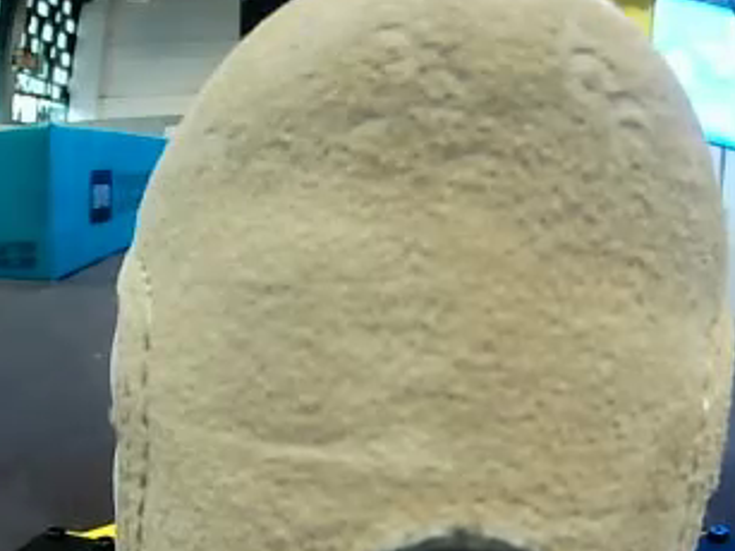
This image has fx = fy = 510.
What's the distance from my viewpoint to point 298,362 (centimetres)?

That's 4.2 cm.

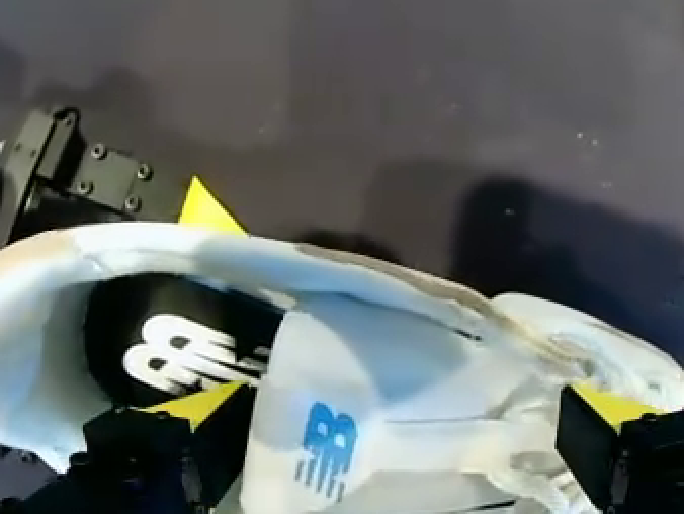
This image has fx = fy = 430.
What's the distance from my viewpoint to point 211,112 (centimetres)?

That's 18.9 cm.

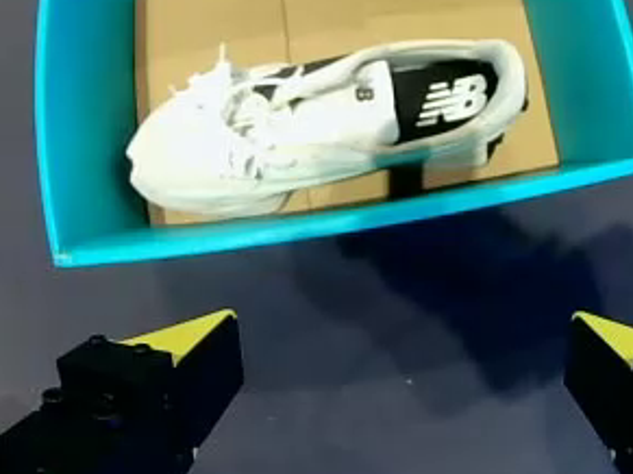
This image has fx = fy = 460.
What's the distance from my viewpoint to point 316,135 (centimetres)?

That's 26.3 cm.

